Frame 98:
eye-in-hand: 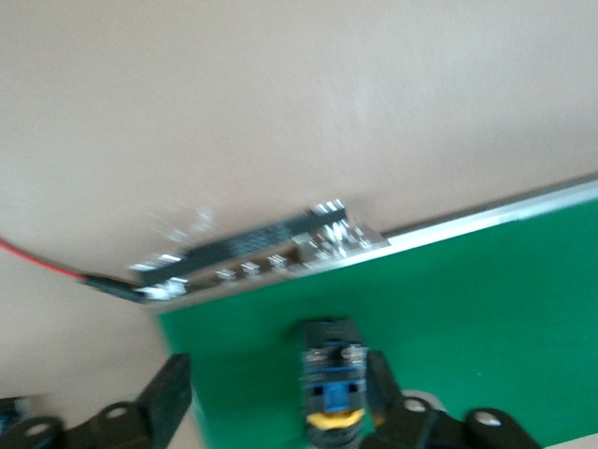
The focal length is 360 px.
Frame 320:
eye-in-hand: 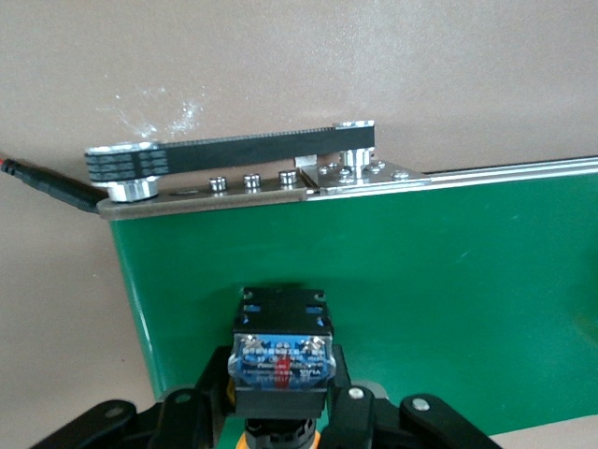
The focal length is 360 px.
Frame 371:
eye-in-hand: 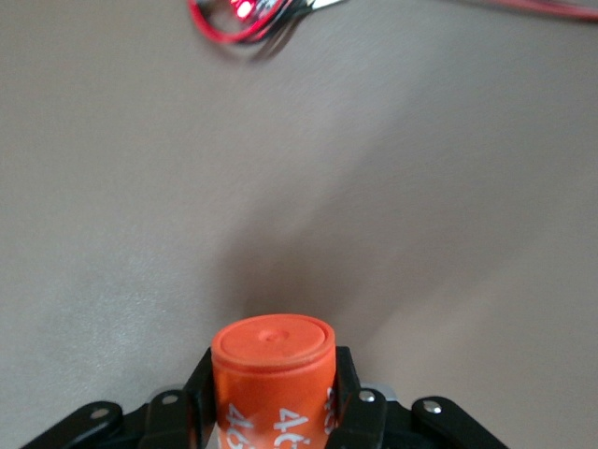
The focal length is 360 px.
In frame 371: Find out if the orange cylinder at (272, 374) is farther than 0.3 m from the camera nope
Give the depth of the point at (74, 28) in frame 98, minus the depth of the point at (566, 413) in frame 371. 0.03 m
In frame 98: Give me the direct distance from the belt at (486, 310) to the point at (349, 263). approximately 0.08 m
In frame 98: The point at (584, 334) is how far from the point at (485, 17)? approximately 0.21 m
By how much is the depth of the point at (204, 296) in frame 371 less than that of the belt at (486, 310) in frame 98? 0.03 m
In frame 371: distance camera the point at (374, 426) approximately 0.10 m
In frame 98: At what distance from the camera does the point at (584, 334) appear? approximately 0.21 m
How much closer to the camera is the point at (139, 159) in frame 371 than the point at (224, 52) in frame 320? 0.03 m
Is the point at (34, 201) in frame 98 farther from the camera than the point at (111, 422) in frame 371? yep
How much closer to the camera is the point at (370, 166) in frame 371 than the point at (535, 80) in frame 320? 0.05 m
